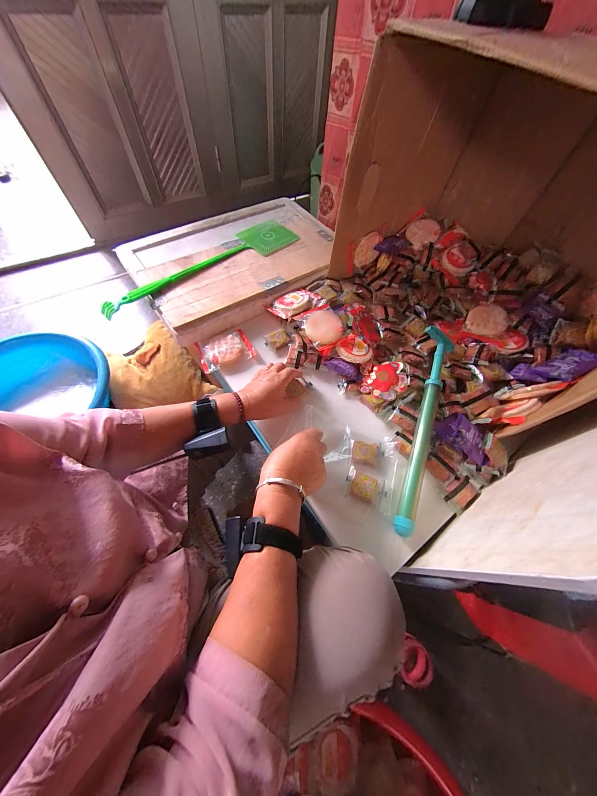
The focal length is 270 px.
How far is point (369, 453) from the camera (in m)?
0.465
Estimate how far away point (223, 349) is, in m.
0.560
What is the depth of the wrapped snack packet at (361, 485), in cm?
44.2
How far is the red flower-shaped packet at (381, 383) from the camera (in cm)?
53.3
